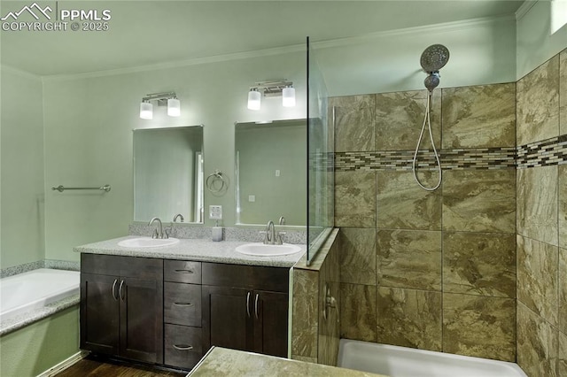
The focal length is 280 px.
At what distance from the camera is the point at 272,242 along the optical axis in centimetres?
233

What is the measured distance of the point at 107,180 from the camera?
287 cm

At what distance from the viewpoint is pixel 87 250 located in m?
2.18

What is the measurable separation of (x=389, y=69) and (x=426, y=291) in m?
1.71

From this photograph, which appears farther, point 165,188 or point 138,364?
point 165,188

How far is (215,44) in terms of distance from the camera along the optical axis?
2355 millimetres

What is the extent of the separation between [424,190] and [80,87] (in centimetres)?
347

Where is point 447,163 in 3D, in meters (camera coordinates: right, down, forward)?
(1.19, -0.18, 2.02)

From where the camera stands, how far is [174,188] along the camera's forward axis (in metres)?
2.71

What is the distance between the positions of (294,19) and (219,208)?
1.66 meters

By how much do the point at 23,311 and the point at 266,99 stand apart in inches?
97.1

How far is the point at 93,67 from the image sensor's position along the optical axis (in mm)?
2764

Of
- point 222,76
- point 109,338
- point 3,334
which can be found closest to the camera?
point 3,334

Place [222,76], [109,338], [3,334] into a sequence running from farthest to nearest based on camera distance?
[222,76] → [109,338] → [3,334]

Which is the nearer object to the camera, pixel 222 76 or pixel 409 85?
pixel 409 85

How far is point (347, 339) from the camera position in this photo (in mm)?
2201

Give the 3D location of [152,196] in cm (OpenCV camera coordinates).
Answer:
(-130, 8, 278)

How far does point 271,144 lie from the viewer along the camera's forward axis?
246 centimetres

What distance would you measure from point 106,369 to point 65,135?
2.32 metres

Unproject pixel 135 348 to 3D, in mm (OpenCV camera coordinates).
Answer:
(-1110, 1204, 2094)

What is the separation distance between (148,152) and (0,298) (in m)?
1.77

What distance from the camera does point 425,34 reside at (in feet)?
6.85
